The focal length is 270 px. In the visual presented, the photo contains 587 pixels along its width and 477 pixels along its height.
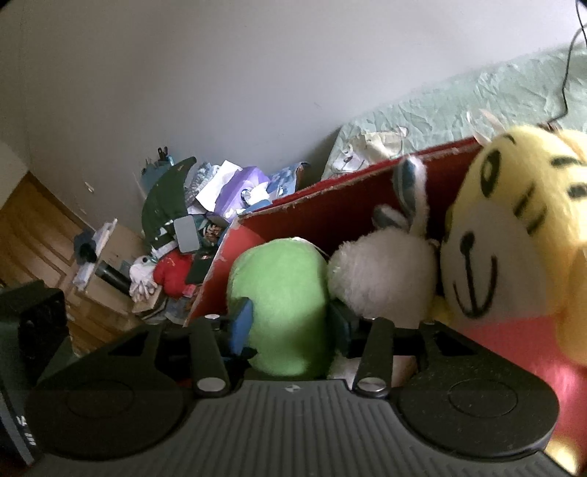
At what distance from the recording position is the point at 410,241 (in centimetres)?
13.8

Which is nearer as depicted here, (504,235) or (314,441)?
(314,441)

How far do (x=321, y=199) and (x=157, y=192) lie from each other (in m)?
0.60

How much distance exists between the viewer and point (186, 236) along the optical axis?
22.35 inches

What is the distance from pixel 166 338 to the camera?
77 millimetres

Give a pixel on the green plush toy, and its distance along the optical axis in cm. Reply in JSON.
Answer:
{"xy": [282, 300], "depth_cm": 12.2}

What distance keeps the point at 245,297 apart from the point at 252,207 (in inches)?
17.72

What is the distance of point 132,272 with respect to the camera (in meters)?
0.69

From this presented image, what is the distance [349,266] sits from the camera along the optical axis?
13.4cm

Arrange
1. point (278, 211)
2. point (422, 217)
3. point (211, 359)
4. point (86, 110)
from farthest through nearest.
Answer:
point (86, 110) → point (278, 211) → point (422, 217) → point (211, 359)

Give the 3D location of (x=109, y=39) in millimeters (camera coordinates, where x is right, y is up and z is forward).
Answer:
(-547, 583, 495)

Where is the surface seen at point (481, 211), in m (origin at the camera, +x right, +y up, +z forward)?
(0.077, 0.010, 0.092)

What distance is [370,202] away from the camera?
20.2cm

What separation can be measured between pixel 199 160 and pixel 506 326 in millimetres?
907

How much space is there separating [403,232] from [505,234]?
0.07 m

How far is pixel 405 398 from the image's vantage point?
49 millimetres

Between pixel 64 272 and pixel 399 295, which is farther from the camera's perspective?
pixel 64 272

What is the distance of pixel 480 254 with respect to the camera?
0.301 feet
